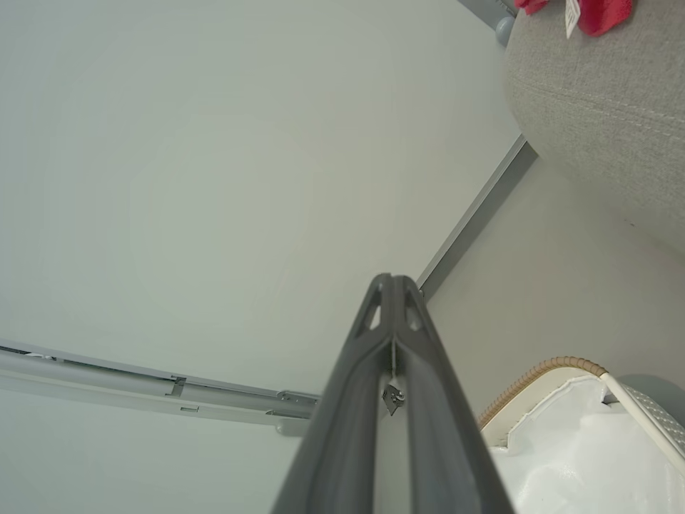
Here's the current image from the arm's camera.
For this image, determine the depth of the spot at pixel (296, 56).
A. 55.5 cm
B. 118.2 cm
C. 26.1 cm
A. 55.5 cm
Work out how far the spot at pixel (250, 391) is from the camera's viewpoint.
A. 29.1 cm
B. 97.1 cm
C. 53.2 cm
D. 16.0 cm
B. 97.1 cm
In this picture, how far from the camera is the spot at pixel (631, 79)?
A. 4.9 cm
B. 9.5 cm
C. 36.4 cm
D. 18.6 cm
D. 18.6 cm
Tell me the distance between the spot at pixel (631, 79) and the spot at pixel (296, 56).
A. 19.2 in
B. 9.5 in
A. 19.2 in
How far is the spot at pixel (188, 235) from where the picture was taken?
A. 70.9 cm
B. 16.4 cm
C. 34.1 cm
A. 70.9 cm
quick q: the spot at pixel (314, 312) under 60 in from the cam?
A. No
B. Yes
B. Yes
